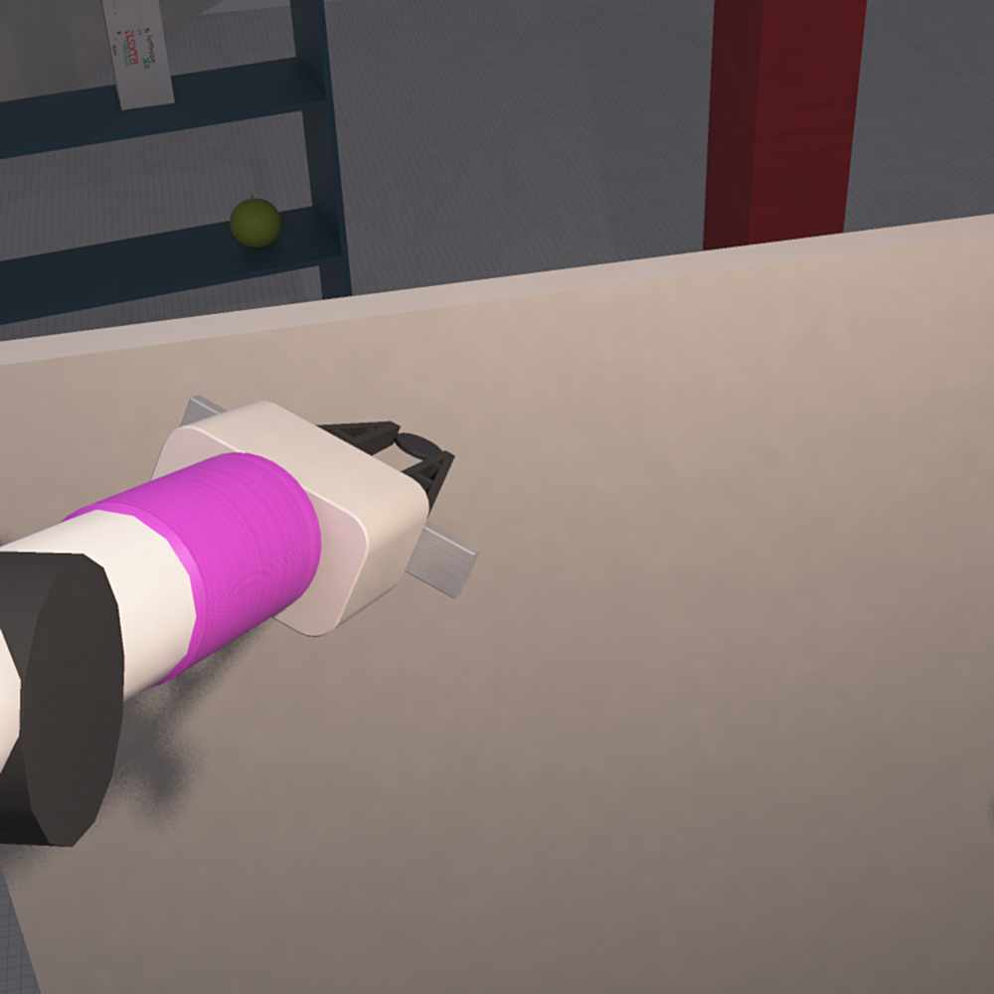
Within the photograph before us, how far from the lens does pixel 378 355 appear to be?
2.276ft

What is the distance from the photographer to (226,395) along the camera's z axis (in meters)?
0.689

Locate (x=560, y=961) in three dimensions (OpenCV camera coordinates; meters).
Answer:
(0.038, 0.278, 0.957)

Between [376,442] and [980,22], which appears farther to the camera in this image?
[980,22]

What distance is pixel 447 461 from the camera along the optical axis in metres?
0.563

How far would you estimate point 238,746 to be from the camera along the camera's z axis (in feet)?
2.645

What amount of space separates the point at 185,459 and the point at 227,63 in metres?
3.994

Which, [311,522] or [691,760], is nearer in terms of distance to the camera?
[311,522]

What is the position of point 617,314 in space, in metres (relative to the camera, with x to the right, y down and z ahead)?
(0.053, -0.081, 0.707)

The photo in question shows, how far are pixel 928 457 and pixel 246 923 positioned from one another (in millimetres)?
443

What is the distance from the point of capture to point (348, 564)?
1.471 ft

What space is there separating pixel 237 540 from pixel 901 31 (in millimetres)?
4212

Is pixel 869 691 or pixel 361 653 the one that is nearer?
pixel 361 653

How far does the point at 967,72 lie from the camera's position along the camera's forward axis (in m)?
4.012

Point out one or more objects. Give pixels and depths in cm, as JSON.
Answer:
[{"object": "coin", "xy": [416, 445], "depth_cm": 57.4}]

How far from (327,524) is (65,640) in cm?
13.9

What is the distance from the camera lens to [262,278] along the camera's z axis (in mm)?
3238

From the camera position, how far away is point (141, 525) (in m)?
0.382
